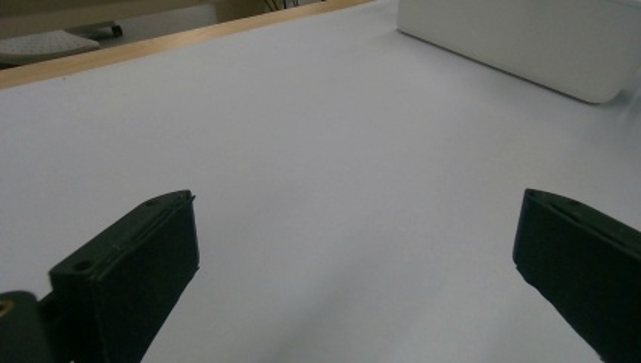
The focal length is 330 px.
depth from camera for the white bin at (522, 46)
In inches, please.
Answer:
13.4 inches
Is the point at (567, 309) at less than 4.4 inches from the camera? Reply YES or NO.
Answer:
YES
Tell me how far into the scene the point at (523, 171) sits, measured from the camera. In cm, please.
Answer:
24.7 centimetres
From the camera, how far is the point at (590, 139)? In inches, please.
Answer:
11.2 inches
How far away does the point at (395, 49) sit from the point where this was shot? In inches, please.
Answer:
15.9 inches
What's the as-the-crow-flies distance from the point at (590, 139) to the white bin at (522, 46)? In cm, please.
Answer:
12.3 centimetres
